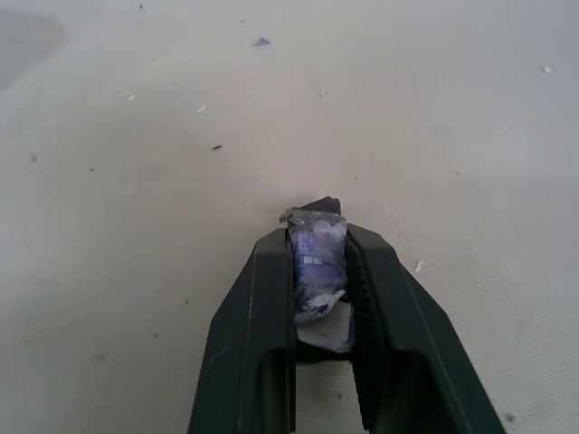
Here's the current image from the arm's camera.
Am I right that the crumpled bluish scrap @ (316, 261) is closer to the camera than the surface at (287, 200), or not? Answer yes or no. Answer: Yes
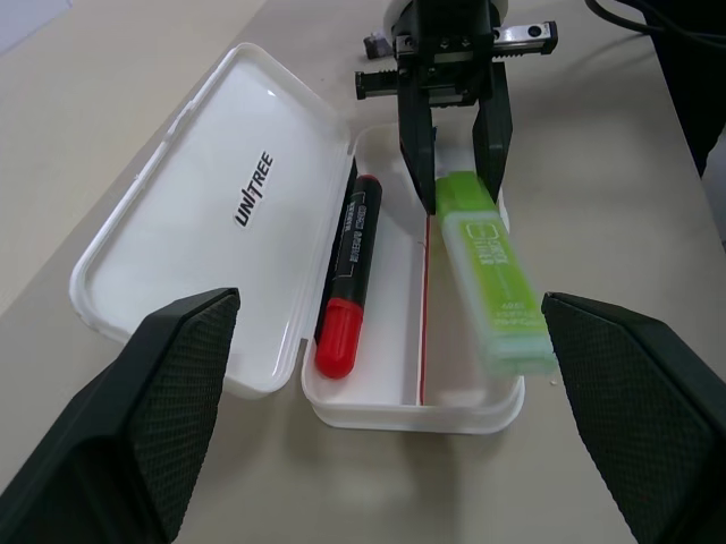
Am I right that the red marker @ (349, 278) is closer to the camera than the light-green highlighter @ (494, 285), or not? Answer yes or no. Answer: No
